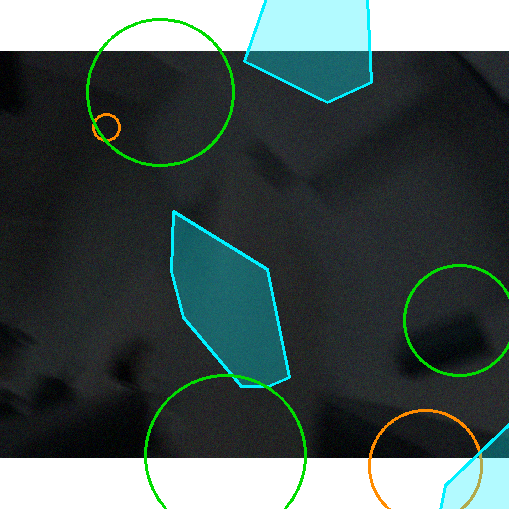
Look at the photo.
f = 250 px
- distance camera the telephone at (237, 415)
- 2.3 inches
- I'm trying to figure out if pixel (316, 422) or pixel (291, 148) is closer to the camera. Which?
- Pixel (316, 422)
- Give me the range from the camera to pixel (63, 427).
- 1.7 inches
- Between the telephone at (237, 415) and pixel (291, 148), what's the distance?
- 38.2 inches
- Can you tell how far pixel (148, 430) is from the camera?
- 3.2 inches
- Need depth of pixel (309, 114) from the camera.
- 34.4 inches
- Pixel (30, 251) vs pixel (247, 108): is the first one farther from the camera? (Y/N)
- Y
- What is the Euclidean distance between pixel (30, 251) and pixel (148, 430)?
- 128.5 inches
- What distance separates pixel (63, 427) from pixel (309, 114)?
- 40.9 inches
